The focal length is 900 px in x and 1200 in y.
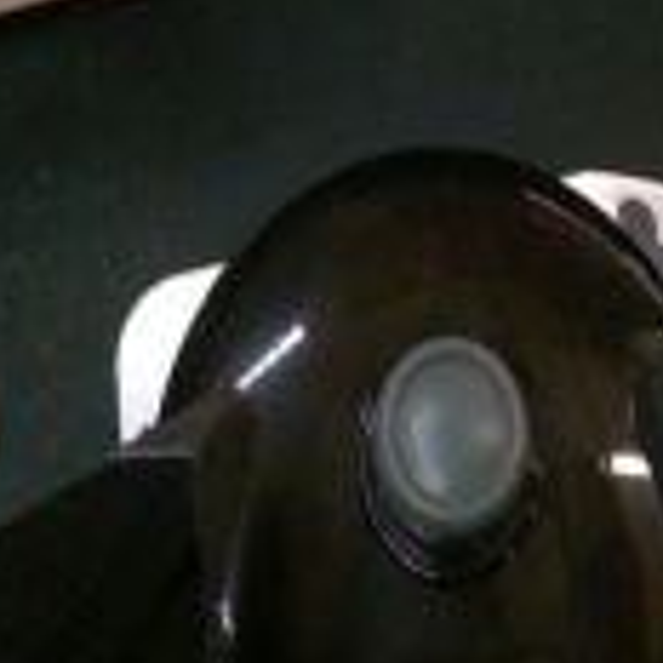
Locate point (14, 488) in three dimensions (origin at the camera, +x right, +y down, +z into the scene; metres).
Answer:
(-0.095, 0.035, 0.285)

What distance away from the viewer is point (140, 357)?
0.848 ft

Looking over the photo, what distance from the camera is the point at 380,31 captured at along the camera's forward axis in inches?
12.93

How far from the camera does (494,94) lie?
1.036 feet

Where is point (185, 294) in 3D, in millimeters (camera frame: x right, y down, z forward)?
(-42, -8, 268)

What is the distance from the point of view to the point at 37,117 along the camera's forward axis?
0.328 m

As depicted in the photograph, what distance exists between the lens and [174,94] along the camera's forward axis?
0.326 m

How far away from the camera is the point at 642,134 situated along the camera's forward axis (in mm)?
306

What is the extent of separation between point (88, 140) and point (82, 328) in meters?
0.055

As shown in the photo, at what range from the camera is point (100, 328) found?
300mm

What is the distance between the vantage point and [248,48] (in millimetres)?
330

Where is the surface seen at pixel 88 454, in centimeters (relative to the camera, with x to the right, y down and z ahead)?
(-7.4, 2.8, 28.6)

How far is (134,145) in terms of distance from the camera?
0.321 metres
